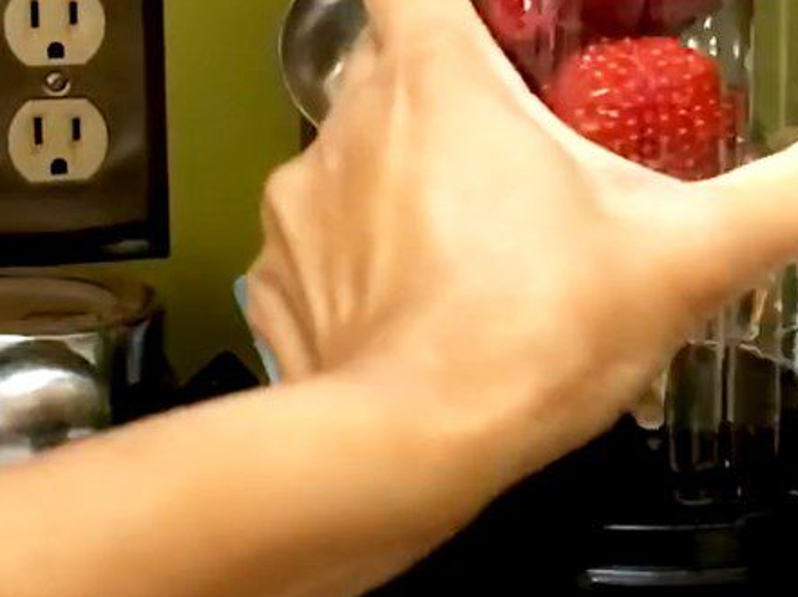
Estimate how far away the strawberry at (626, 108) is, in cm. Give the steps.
Endpoints: (555, 72), (728, 152)
True size ≈ 5.3 cm
Size in the image = √((728 - 555)² + (152 - 72)²) = 191 px
Focal length ≈ 2020 px
Depth = focal length · true size / size in the image = 2020 · 5.3 / 191 = 56.1 cm
